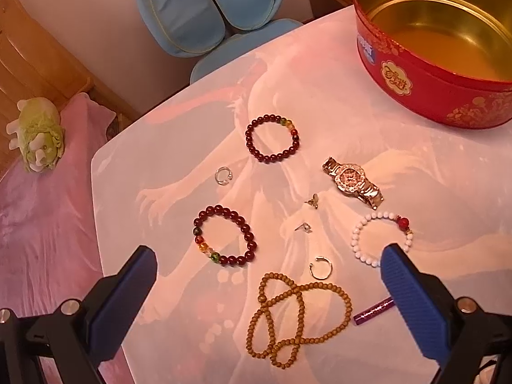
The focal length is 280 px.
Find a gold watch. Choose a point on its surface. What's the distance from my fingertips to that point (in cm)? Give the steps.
Where the fingertips would meet: pixel (266, 244), depth ≈ 13.1 cm
Gold watch: pixel (349, 175), depth ≈ 26.9 cm
Forward = object depth − fingertip depth = 26.9 − 13.1 = 13.8 cm
Right of the fingertips ≈ 8.2 cm
Down from the fingertips ≈ -3.0 cm
Straight-line distance = √(forward² + right² + down²) = √(13.8² + 8.2² + (-3.0)²) = 16.3 cm
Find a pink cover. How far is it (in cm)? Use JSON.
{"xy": [42, 253], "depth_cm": 70.1}
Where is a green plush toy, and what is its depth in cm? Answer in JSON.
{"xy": [40, 133], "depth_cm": 71.2}
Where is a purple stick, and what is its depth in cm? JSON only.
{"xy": [384, 304], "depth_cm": 21.5}
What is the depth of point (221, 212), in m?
0.298
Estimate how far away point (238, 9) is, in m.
0.791
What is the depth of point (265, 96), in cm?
34.9
